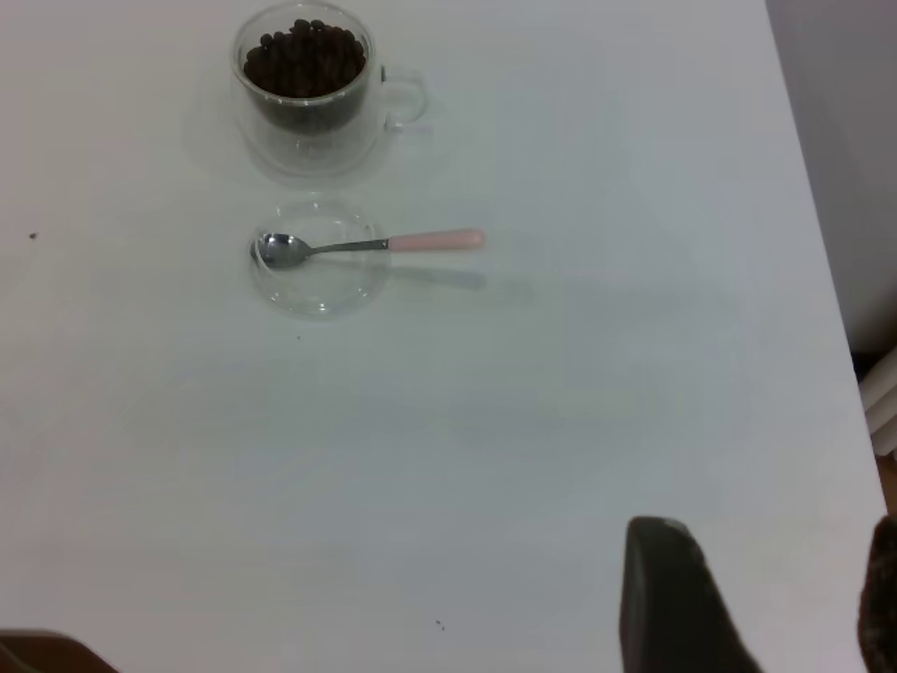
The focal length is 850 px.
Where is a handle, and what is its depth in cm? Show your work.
Pixel: (459, 239)
Edge pixels: (388, 242), (483, 238)
Apparent size = √((483 − 388)² + (242 − 238)²) = 95 px
Physical size ≈ 6.1 cm
Depth = focal length × physical size ÷ apparent size = 850 × 6.1 ÷ 95 = 54.6 cm
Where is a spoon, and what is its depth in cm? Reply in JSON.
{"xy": [282, 251], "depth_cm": 53.2}
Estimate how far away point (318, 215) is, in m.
0.550
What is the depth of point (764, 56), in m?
0.632
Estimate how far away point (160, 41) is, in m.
0.612
